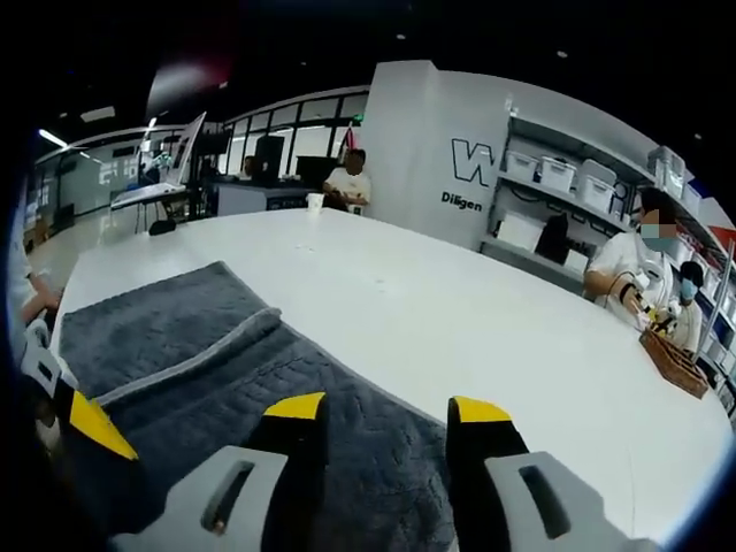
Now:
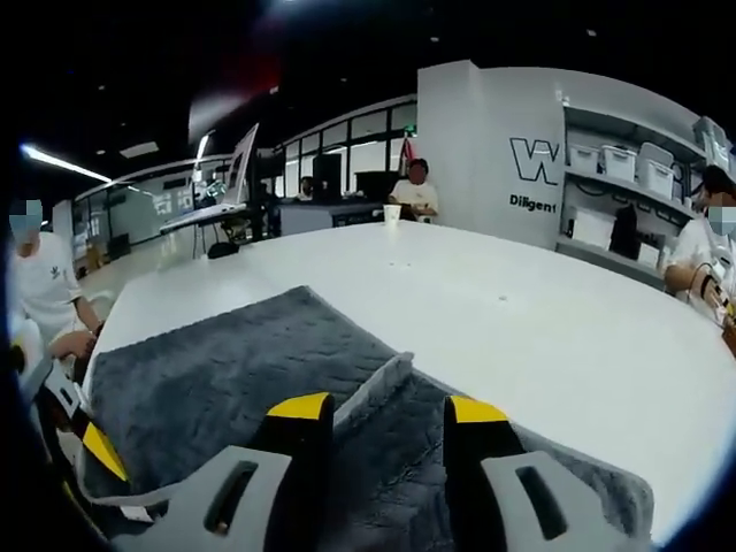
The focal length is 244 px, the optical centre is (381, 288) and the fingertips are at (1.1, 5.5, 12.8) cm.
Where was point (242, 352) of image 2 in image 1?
[171, 306]
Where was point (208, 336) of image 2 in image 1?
[149, 296]
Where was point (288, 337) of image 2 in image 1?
[204, 297]
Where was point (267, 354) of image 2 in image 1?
[189, 308]
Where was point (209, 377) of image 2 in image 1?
[149, 323]
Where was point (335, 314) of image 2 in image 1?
[239, 283]
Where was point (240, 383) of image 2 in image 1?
[169, 326]
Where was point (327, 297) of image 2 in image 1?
[236, 271]
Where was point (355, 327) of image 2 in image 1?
[251, 292]
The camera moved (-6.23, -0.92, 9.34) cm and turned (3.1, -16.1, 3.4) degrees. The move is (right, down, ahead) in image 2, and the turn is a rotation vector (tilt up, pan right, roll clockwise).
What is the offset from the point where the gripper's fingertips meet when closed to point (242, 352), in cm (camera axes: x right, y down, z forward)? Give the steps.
Match in image 1: (171, 306)
Lens distortion: too large to triangulate
Depth by eye ≈ 20.6 cm
Right of the camera ≈ -13.7 cm
Down from the camera ≈ 6.3 cm
From the fingertips = (right, down, depth) − fingertips = (-13.7, 6.3, 20.6) − (1.1, 5.5, 12.8) = (-14.8, 0.8, 7.8) cm
Between the fingers? no
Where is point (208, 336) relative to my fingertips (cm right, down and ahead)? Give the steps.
Match in image 1: (149, 296)
Lens distortion: too large to triangulate
Depth by eye ≈ 22.4 cm
Right of the camera ≈ -19.8 cm
Down from the camera ≈ 5.5 cm
From the fingertips = (right, down, depth) − fingertips = (-19.8, 5.5, 22.4) − (1.1, 5.5, 12.8) = (-20.9, 0.0, 9.6) cm
Between the fingers? no
